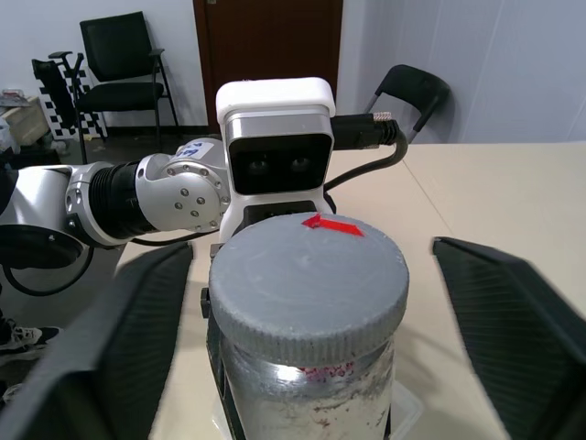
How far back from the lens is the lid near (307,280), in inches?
About 3.1 inches
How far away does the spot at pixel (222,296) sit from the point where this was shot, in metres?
About 0.080 metres
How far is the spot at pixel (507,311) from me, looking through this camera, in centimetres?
About 7.2 centimetres
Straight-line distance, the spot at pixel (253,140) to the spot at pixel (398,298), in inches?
About 3.4 inches
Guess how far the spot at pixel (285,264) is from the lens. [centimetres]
About 8.3 centimetres
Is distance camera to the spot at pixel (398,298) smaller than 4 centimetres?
No
